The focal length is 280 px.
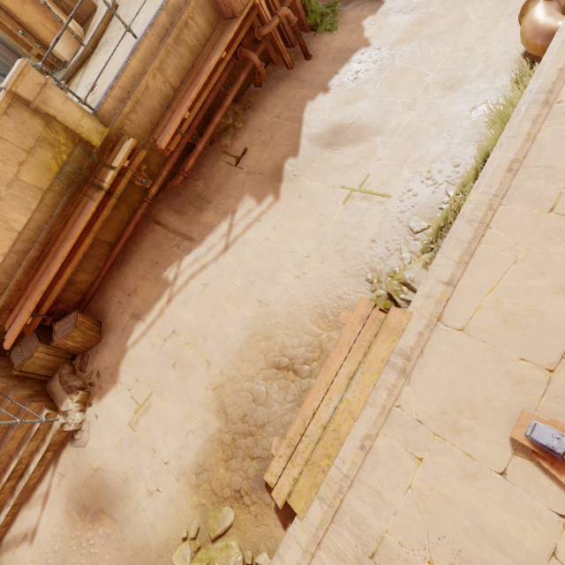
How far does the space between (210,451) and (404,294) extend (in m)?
3.75

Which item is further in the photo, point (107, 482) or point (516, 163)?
point (107, 482)

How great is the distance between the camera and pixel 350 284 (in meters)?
4.65

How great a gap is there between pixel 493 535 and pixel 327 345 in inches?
97.9

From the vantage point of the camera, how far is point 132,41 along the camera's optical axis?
20.0 feet

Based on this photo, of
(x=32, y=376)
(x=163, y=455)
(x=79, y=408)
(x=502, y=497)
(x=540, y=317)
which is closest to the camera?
(x=502, y=497)

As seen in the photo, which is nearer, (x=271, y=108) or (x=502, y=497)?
(x=502, y=497)

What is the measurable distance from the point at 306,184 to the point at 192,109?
10.7ft

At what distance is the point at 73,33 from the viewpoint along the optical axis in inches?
284

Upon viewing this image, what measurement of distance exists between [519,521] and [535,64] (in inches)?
263

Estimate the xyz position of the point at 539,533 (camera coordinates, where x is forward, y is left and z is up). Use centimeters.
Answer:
(240, -219, -213)

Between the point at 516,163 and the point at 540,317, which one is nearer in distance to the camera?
the point at 540,317

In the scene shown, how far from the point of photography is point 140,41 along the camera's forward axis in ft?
19.0

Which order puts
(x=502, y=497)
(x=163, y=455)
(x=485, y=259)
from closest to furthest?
(x=502, y=497) < (x=485, y=259) < (x=163, y=455)

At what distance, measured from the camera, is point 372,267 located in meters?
4.62

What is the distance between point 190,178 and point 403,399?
6.69 metres

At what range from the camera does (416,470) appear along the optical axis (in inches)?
116

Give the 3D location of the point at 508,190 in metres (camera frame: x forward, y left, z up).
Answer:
(3.38, -2.71, 1.10)

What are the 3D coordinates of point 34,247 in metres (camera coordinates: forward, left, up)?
(5.73, 5.03, 0.71)

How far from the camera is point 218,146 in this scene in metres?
7.32

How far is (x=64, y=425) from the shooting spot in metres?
5.28

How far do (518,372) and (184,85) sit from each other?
8.00m

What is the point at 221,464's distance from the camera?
4.20m
